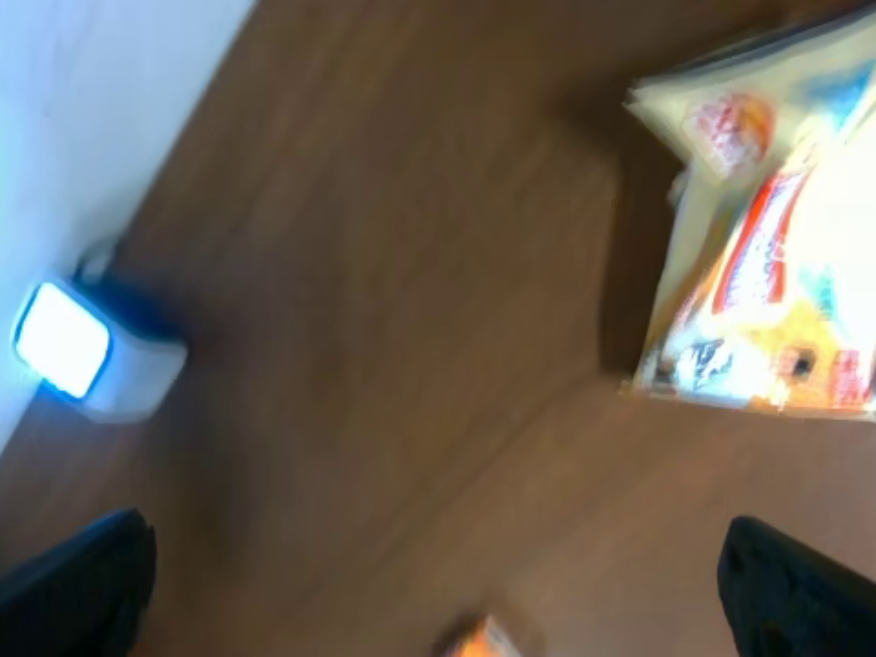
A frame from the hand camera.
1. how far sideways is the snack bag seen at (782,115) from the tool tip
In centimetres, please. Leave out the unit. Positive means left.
-15.1
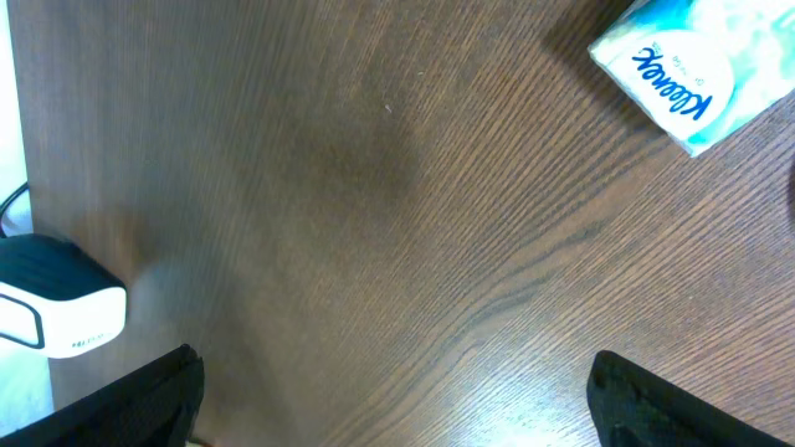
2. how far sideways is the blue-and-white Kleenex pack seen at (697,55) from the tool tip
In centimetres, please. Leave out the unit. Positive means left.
-9.2
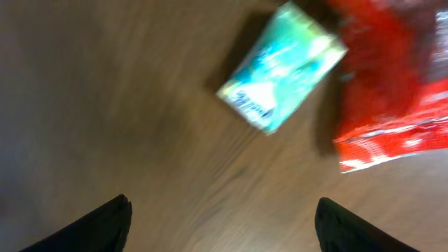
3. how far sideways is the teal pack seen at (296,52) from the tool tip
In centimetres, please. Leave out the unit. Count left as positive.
-4.9
